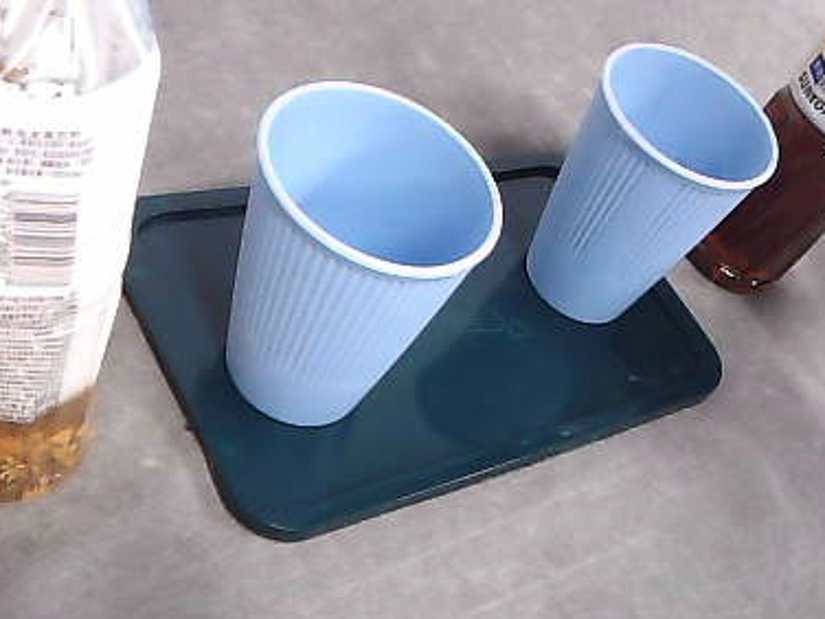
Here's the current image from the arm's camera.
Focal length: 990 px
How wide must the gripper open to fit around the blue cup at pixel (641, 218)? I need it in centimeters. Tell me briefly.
About 7.1 cm across.

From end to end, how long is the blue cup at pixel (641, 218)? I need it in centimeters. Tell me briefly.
About 12.2 cm.

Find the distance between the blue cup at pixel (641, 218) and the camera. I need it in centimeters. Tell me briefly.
The depth is 42.2 cm.

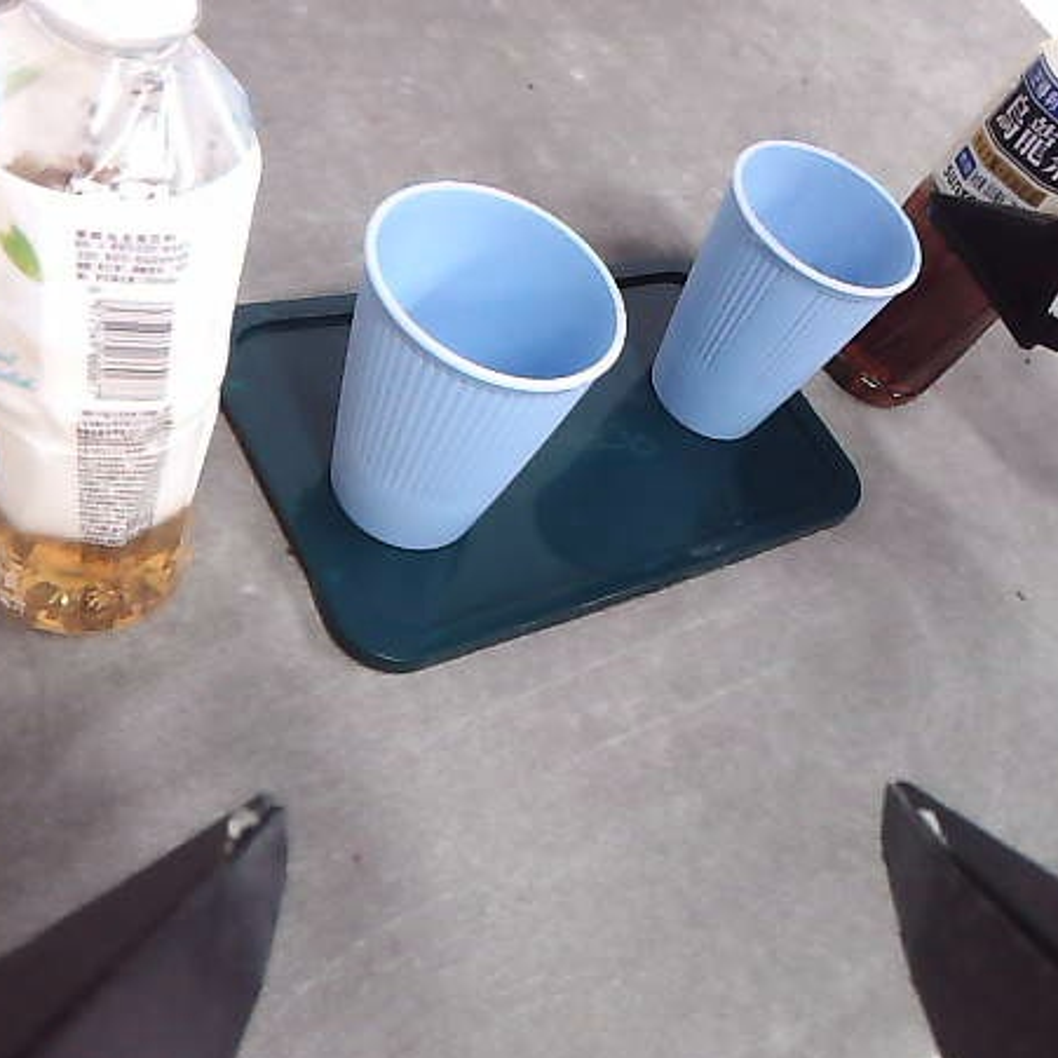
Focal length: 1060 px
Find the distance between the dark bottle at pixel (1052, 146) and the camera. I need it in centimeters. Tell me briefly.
The depth is 43.7 cm.

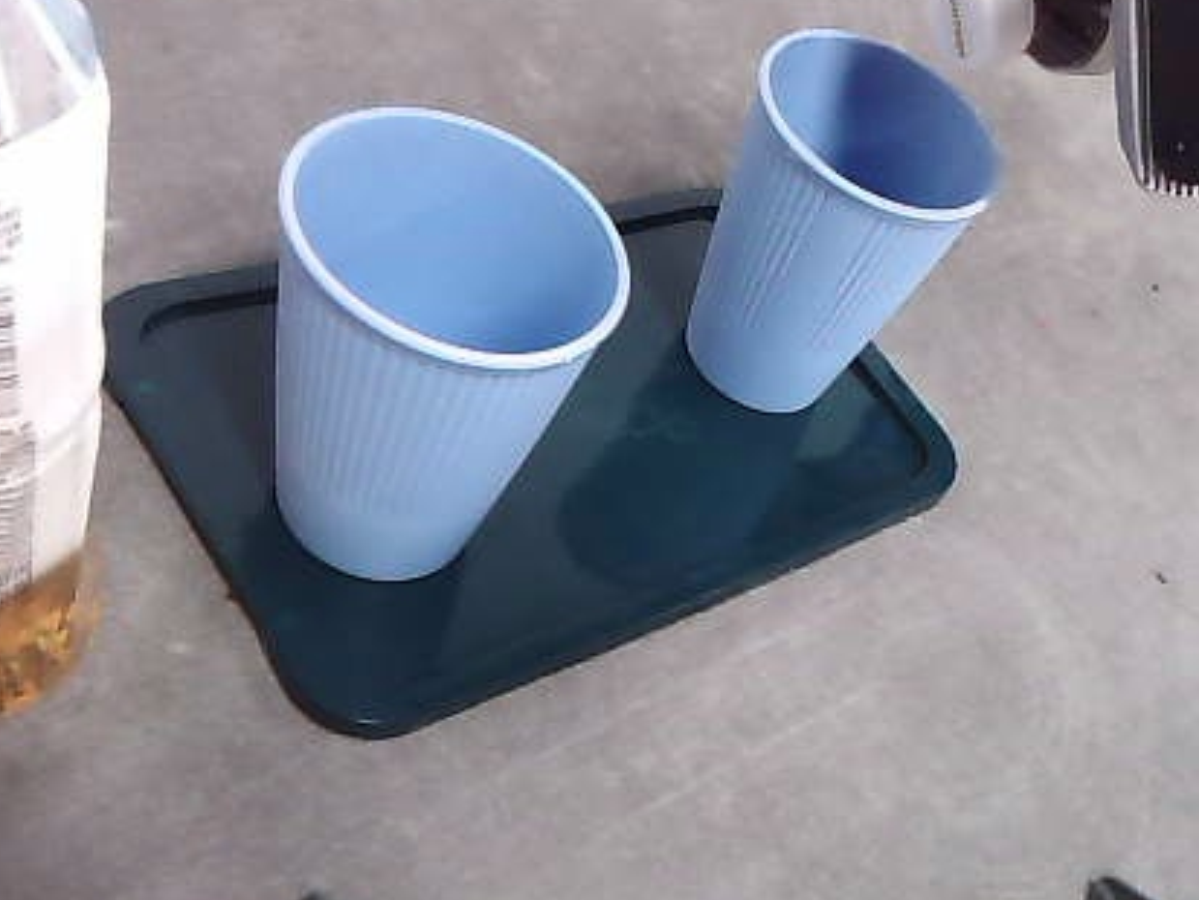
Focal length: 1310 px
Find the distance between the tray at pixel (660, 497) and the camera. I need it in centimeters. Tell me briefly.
The depth is 44.0 cm.

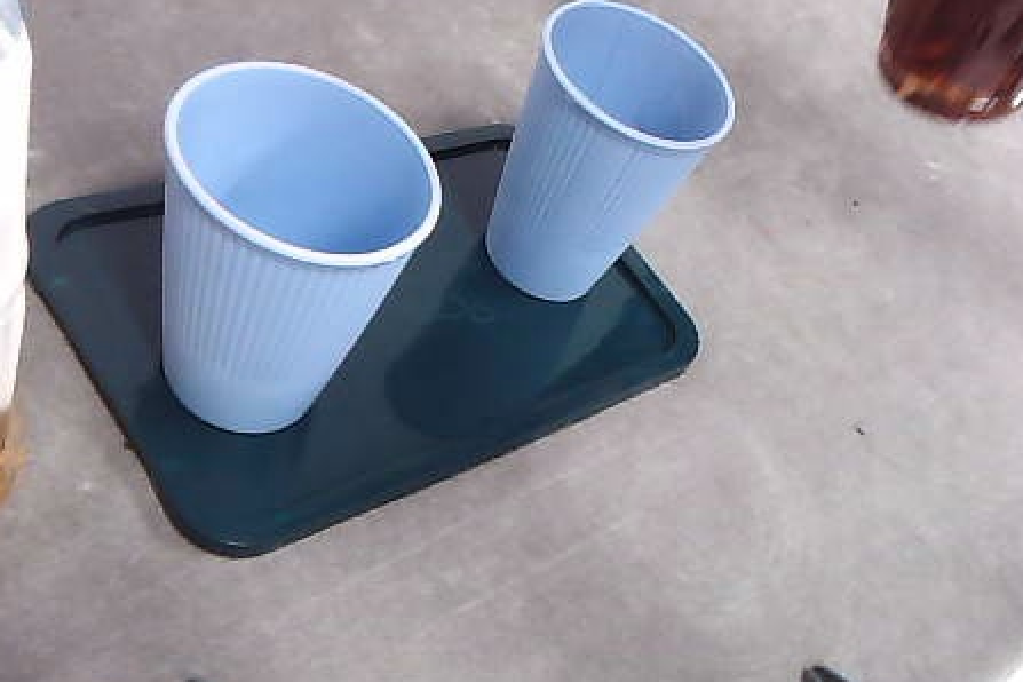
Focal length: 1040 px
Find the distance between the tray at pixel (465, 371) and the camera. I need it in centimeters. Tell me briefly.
The depth is 44.0 cm.

